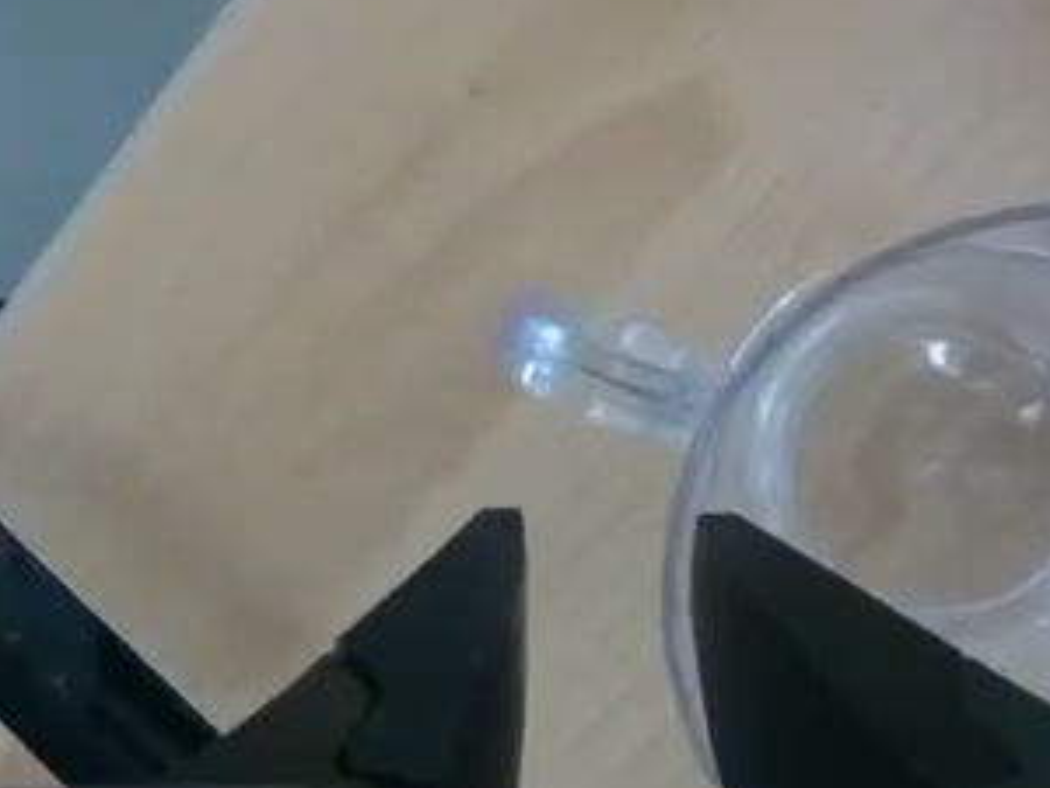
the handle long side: 4.4 cm.
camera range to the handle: 22.9 cm.
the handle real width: 2.0 cm.
